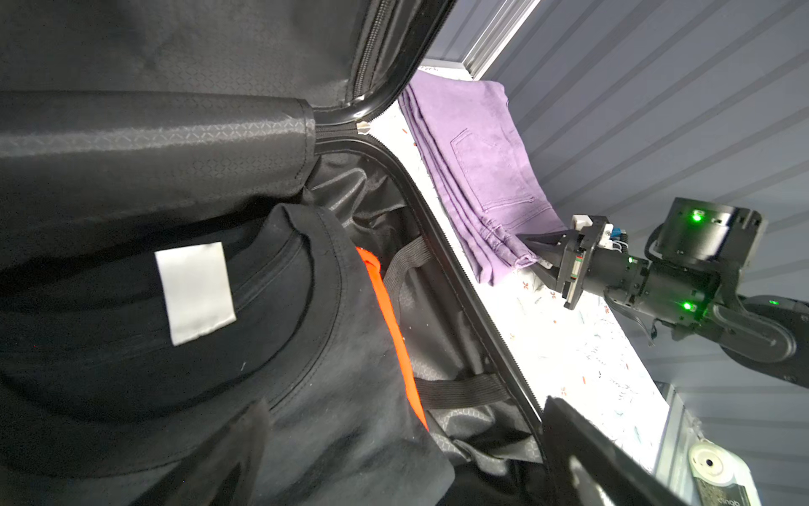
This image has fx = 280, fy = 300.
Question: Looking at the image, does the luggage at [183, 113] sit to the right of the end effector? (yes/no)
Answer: No.

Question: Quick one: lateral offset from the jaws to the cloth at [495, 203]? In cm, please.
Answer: Close to 14.3 centimeters to the right.

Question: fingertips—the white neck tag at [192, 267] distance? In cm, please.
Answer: That's about 13.8 centimeters.

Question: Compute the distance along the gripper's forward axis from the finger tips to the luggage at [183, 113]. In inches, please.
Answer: That'd be 4.5 inches.

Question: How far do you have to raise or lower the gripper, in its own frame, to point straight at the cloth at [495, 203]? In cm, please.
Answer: You'd move 4.1 centimeters down.

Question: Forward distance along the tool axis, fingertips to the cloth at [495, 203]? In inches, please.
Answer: Close to 13.9 inches.

